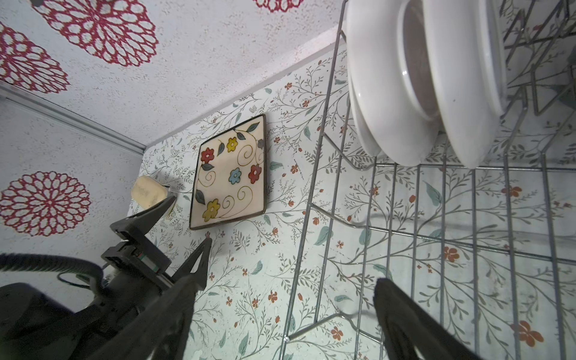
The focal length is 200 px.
> For a robot that picked up the flowered plate at (229, 199), which way would it carry it to reach the dish rack at (523, 40), left or right in the frame?
Right.
> To reach the flowered plate at (229, 199), which vertical direction in the picture must the dish rack at (523, 40) travel?
Down.
> Horizontally in the frame, is the hand to the right or left of the white plate at (403, 128)?
Left.
> Up or down: where is the dish rack at (523, 40) in the image relative to the white plate at (403, 128)?
Up.
> How does the white plate at (403, 128) compare with the flowered plate at (229, 199) in distance from the camera? Answer closer or farther.
Closer.
> Would moving the gripper ahead by 10cm carry its fingertips past the dish rack at (523, 40)?
No.
